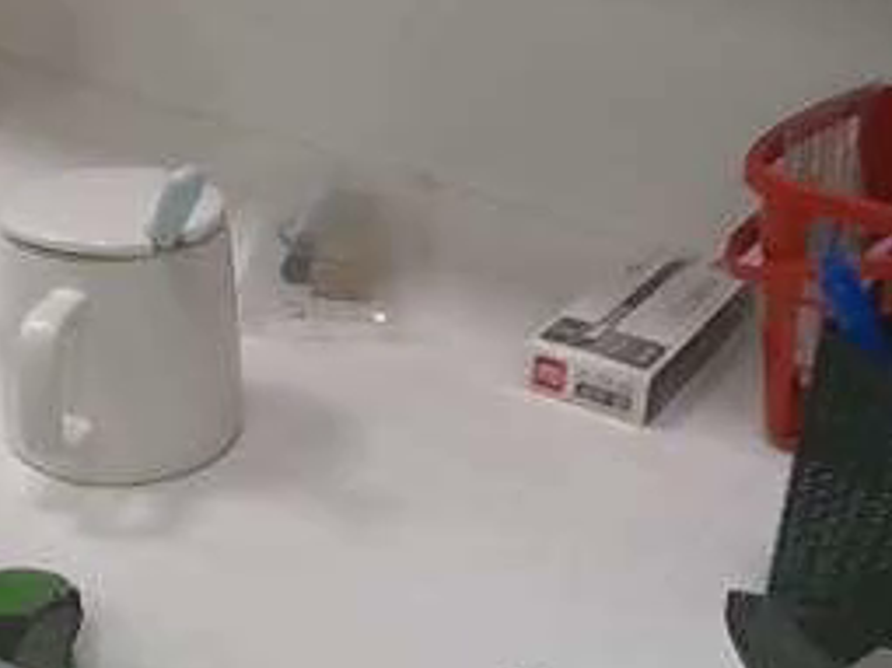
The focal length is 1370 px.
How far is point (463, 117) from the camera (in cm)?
76.9
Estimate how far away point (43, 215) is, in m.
0.48
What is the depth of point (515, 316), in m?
0.64
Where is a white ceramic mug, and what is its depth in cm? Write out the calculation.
Position in the image: (120, 327)
Opposite edges: (118, 169), (118, 480)
Size in pixels = 480 - 169 = 311 px
True size ≈ 11.5 cm
Depth = focal length · true size / size in pixels = 1370 · 11.5 / 311 = 50.7 cm
